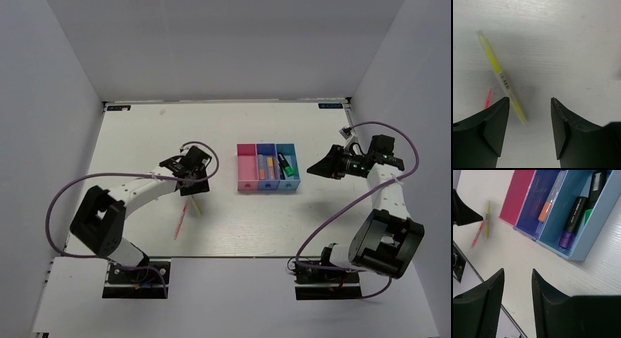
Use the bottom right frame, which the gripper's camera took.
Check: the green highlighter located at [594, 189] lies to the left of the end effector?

No

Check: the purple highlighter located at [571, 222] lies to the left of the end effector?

No

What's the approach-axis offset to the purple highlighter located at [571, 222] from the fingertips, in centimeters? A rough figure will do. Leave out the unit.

15

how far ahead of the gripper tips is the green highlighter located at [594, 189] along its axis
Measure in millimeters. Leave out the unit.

168

